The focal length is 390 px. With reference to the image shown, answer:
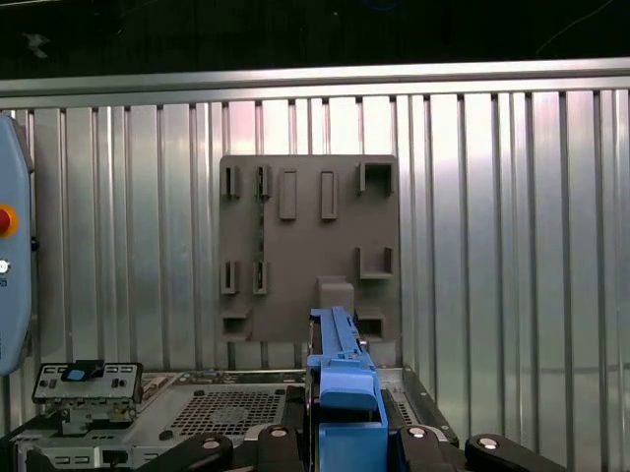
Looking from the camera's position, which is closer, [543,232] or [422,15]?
[543,232]

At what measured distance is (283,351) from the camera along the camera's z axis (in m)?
0.46

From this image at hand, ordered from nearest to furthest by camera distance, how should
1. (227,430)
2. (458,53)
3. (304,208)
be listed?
(227,430) < (304,208) < (458,53)

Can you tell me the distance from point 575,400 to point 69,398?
537 millimetres

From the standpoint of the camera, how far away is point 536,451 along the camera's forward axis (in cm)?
45.7

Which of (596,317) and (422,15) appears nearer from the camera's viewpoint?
(596,317)

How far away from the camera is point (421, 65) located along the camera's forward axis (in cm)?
45.2

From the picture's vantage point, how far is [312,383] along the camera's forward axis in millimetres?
136

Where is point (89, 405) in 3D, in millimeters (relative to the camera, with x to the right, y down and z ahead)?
(-199, 145, 339)

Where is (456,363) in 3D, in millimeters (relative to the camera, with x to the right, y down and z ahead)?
(166, 145, 457)

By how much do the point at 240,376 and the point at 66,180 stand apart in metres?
0.31

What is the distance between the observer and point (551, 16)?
121.6 cm

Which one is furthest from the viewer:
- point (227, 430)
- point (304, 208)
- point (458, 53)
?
point (458, 53)

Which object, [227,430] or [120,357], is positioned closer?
[227,430]

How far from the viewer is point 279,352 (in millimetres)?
458

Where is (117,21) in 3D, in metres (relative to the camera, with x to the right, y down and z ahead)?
(-0.644, -0.717, 1.254)

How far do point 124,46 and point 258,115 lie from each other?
1083mm

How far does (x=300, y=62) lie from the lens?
48.61 inches

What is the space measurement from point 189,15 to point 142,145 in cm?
102.3

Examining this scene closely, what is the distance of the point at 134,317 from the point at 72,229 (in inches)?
5.09

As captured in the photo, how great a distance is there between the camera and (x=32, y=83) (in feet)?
1.51

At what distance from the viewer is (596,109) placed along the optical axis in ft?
1.49

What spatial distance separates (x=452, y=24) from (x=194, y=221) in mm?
1165
